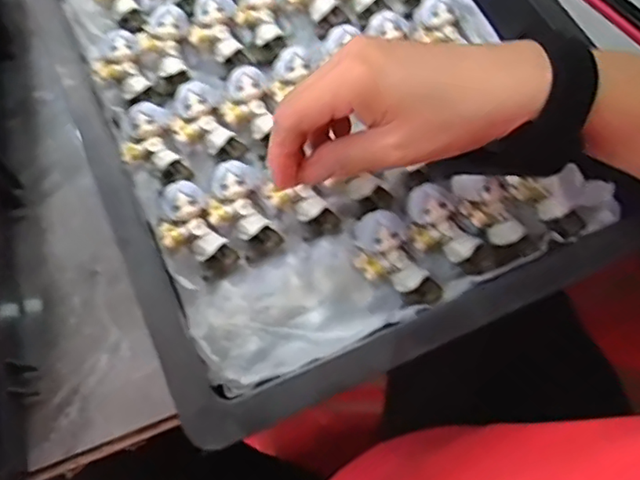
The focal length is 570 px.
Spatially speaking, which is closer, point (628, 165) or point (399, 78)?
point (399, 78)

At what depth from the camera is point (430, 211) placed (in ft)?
1.22

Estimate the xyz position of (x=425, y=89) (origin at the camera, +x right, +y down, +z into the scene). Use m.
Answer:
(0.047, -0.072, 0.271)

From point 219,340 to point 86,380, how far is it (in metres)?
0.09

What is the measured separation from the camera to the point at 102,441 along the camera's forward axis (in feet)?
1.16

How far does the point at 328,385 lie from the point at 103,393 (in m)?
0.16

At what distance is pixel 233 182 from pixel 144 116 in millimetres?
75

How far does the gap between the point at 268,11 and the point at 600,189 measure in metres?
0.25

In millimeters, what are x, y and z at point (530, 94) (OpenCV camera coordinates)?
(93, -68, 274)

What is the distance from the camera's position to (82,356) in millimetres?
359

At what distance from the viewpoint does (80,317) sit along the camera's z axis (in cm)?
36.6

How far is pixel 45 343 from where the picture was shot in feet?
1.17

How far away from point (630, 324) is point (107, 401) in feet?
2.10

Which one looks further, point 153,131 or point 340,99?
point 153,131

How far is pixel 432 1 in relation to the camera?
16.44 inches

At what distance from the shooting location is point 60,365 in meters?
0.35

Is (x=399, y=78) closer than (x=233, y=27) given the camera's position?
Yes

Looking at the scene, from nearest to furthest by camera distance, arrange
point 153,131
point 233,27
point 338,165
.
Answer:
1. point 338,165
2. point 153,131
3. point 233,27

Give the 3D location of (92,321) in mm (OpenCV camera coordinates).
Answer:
(-153, 53, 367)

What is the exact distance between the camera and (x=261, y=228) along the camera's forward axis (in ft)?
1.17

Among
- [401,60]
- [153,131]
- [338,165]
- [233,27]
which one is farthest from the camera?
[233,27]

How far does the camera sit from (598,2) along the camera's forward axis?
1.601 ft
